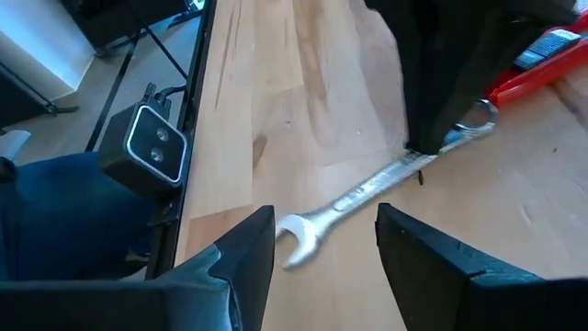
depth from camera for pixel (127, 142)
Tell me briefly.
That's 0.175 m.

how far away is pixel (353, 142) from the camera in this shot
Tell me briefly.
Looks like 0.189 m.

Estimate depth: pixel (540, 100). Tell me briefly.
Estimated at 0.161 m.

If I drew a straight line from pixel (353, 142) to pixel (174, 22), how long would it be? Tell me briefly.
The distance is about 2.510 m.

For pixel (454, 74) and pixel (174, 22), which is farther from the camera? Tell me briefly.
Pixel (174, 22), I'd say.

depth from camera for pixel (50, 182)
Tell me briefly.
About 0.504 m.

